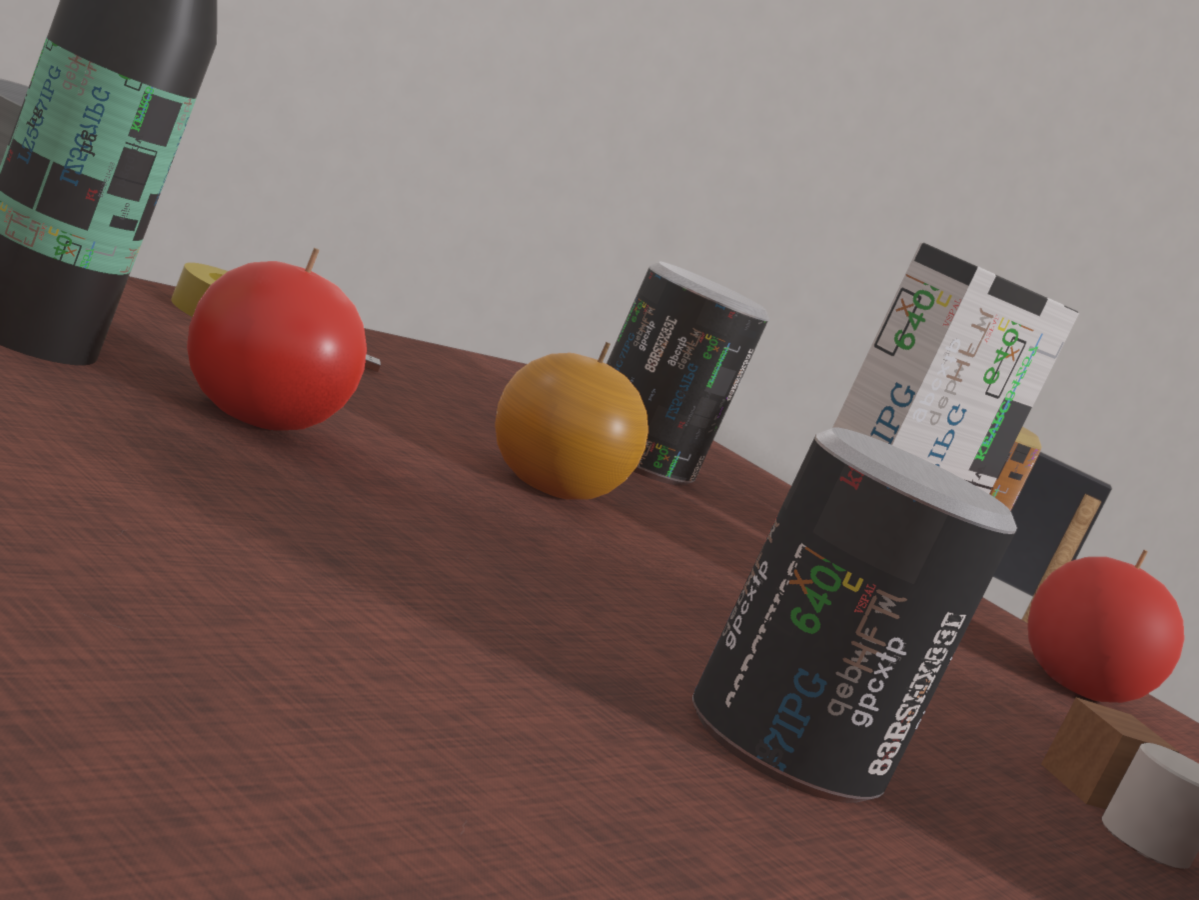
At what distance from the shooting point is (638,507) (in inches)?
33.49

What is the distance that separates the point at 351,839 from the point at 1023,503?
248.8cm

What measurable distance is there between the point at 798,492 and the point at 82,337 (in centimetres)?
29.7

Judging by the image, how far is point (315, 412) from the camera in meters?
0.68

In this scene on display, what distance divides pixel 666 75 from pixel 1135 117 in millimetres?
1240

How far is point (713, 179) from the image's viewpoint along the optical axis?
3622mm

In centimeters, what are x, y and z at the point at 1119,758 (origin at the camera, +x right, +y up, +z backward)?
(21.2, -12.6, -67.9)

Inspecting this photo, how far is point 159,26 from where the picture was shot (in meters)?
0.62

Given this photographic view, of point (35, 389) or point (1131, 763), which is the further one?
point (1131, 763)

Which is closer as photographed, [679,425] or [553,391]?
[553,391]

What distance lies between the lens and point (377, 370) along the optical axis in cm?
88.5

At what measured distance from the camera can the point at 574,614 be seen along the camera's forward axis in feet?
2.07

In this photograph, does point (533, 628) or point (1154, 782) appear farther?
point (1154, 782)

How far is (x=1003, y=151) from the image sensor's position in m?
3.88

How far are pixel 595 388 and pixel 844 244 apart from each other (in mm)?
3122

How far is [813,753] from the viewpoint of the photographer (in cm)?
54.5

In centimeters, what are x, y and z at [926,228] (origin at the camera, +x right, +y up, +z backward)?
(76.2, 51.5, -387.1)
